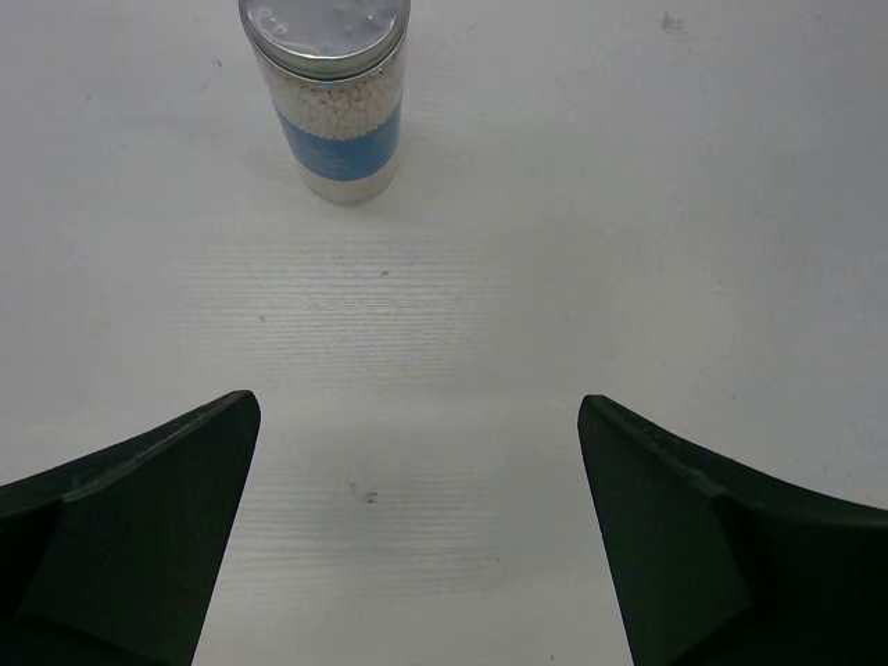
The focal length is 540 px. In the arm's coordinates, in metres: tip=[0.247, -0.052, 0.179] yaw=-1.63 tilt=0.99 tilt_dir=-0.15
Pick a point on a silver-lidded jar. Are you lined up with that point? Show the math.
Silver-lidded jar: at (328, 54)
Spot straight below the gripper: (389, 400)
Gap right in the image ≈ -0.029 m
Gap up in the image ≈ 0.112 m
Image right, in the arm's axes = (cos(yaw), sin(yaw)) = (cos(-1.63), sin(-1.63)) = (-0.059, -0.998)
Image up, in the arm's axes = (-sin(yaw), cos(yaw)) = (0.998, -0.059)
Move = gap right × image right + gap up × image up = -0.029 × (-0.059, -0.998) + 0.112 × (0.998, -0.059) = (0.113, 0.022) m
Goal = tip + move = (0.247, -0.052) + (0.113, 0.022) = (0.360, -0.030) m
Length of the move = √(0.113² + 0.022²) = 0.115 m
Lined up (within 0.02 m)? 0.115 ≥ 0.02, so no
